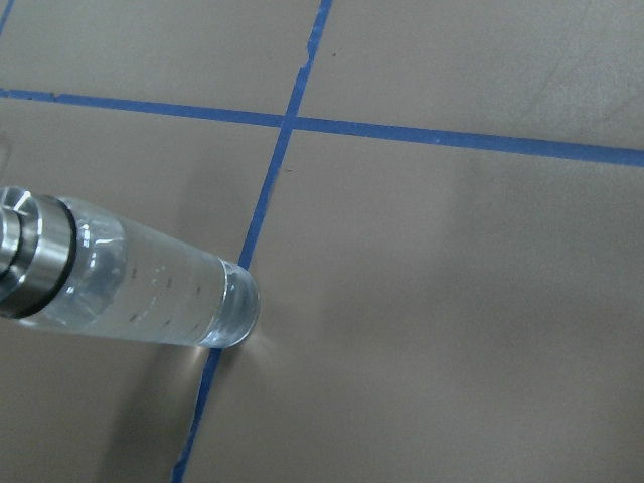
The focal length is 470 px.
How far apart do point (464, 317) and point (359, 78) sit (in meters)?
0.184

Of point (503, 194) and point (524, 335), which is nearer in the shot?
point (524, 335)

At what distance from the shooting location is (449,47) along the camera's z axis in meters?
0.320

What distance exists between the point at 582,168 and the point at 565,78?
60mm

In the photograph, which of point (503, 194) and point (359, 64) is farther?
point (359, 64)

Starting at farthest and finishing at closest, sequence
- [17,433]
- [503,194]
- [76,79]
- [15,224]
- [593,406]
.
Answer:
1. [76,79]
2. [17,433]
3. [503,194]
4. [593,406]
5. [15,224]

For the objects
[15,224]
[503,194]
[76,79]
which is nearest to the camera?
[15,224]

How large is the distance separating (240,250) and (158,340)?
99mm

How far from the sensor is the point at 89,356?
14.23 inches

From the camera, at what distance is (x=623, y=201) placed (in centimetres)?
25.9

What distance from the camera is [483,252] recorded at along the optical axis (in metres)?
0.279

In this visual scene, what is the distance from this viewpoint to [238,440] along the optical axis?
0.993 ft

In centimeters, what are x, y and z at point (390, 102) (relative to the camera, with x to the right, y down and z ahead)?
(4.7, -9.6, 32.5)

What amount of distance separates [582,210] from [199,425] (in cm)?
27.6

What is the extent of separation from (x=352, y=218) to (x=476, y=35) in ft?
0.491

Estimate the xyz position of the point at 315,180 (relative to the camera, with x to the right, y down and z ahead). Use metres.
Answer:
(-0.006, -0.042, 0.331)

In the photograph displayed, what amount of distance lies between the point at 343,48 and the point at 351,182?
0.356 ft

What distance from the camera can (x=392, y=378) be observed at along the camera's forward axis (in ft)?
0.915

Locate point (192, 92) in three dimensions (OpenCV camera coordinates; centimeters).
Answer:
(-11.0, -12.5, 39.2)

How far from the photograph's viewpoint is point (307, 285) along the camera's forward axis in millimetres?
313

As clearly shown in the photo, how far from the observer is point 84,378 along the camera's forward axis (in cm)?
35.8

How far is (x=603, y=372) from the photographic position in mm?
243

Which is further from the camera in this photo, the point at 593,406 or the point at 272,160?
the point at 272,160
